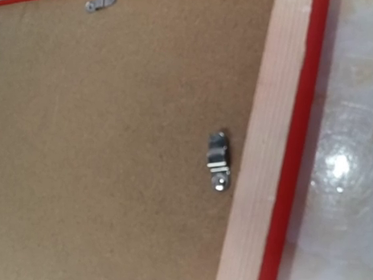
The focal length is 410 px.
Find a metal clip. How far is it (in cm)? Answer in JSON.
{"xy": [217, 160], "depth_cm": 16.2}
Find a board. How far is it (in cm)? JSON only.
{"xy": [94, 150], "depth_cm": 19.7}
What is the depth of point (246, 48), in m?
0.170
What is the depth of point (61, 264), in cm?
19.5
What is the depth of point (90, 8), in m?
0.219
